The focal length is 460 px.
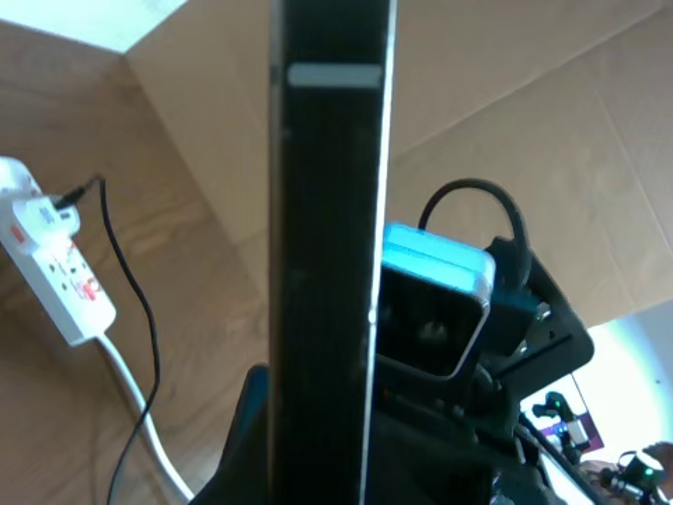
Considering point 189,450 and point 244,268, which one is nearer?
point 189,450

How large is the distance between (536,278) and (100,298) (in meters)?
0.437

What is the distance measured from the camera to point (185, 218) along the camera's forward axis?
2.472ft

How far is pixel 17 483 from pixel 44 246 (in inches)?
8.22

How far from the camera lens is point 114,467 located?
434 mm

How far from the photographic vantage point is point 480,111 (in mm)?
721

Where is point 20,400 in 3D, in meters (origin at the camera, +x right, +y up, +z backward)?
(-0.276, -0.129, -0.381)

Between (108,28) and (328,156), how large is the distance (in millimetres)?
832

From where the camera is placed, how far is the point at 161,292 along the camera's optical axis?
0.615 metres

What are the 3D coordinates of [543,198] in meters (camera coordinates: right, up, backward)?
(0.329, 0.086, -0.739)

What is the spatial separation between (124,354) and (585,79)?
28.89 inches

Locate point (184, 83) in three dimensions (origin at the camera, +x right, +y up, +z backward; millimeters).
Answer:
(-270, 299, -793)

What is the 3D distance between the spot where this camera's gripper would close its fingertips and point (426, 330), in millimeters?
66

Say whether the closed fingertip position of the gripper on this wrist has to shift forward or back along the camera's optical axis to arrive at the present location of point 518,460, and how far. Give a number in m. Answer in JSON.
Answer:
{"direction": "forward", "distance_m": 0.066}

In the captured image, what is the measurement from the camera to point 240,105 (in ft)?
2.574

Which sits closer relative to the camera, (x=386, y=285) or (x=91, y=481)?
(x=386, y=285)

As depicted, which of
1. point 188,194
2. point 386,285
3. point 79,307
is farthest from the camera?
point 188,194

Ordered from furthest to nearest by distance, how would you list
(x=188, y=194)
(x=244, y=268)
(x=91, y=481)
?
(x=244, y=268)
(x=188, y=194)
(x=91, y=481)

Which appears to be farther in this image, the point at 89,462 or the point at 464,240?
the point at 464,240

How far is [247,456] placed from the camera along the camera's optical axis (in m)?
0.065

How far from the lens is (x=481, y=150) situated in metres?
0.736

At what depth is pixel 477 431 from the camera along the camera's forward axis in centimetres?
17.3

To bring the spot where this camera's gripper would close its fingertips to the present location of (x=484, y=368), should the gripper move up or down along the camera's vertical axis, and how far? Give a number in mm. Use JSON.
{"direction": "down", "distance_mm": 23}

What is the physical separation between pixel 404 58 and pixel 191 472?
2.148 feet

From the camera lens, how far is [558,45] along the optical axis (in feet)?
2.219

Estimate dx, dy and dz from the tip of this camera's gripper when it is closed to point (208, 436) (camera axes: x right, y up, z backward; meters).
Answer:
(-0.159, -0.202, -0.478)

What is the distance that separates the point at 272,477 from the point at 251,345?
72.7cm
